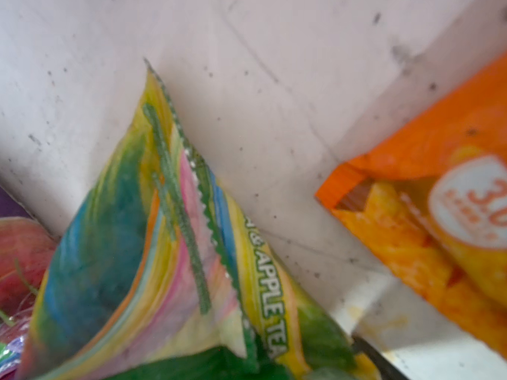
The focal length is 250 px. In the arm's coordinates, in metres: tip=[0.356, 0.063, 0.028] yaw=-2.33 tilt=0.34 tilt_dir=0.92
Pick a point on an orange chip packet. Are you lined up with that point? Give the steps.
Orange chip packet: pixel (462, 201)
Spot straight below the gripper: (235, 317)
Offset right in the image ≈ 0.050 m
Offset up in the image ≈ 0.068 m
Image right, in the arm's axes = (cos(yaw), sin(yaw)) = (cos(-2.33), sin(-2.33)) = (-0.688, -0.725)
Image up, in the arm's axes = (-sin(yaw), cos(yaw)) = (0.725, -0.688)
Move = offset right * image right + offset up * image up = 0.050 * (-0.688, -0.725) + 0.068 * (0.725, -0.688) = (0.015, -0.083) m
Target = tip + move = (0.356, 0.063) + (0.015, -0.083) = (0.371, -0.020) m
Distance to move = sqrt(0.015^2 + (-0.083)^2) = 0.084 m
Lined up (within 0.02 m)? 0.084 >= 0.02, so no
